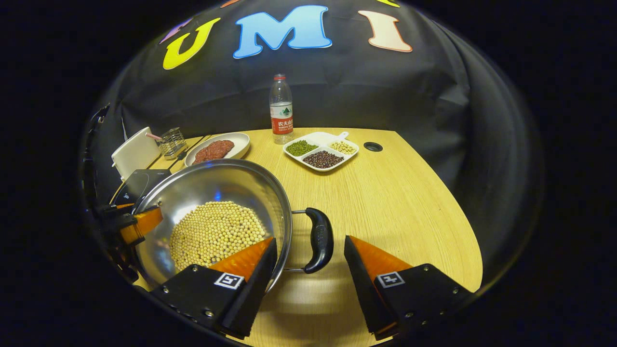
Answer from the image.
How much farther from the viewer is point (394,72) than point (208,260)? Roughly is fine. 19cm.
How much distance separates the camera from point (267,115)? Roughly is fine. 51cm.
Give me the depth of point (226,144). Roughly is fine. 41cm.
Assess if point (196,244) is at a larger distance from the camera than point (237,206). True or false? False.
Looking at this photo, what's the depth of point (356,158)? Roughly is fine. 36cm.
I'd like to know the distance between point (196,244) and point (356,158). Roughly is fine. 39cm.
